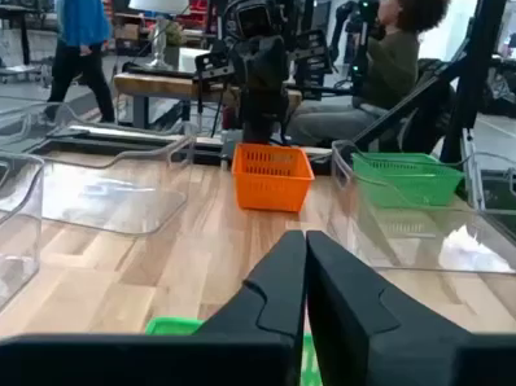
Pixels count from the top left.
Give me the direct distance from the red basket located at (262, 161) to the green basket located at (415, 174).
1. 26.2 cm 2. 13.3 cm
1.
Is the breadth of the red basket located at (262, 161) smaller than 20 cm?
1. No 2. Yes
2.
